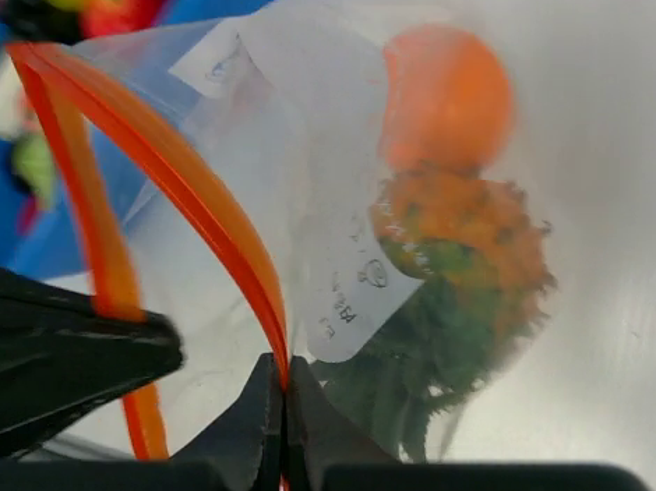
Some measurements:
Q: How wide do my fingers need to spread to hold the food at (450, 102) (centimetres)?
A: 8.2 cm wide.
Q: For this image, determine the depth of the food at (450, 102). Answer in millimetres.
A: 367 mm from the camera.
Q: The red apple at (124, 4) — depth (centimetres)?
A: Estimated at 41.7 cm.
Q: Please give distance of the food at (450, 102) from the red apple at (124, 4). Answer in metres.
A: Approximately 0.258 m.
